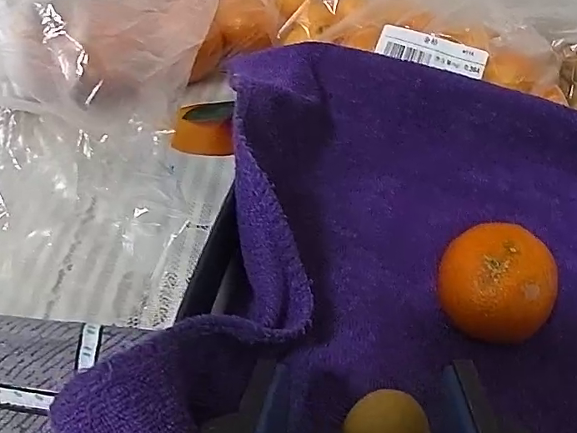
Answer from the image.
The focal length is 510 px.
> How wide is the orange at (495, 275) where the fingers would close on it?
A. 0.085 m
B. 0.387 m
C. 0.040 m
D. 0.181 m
C.
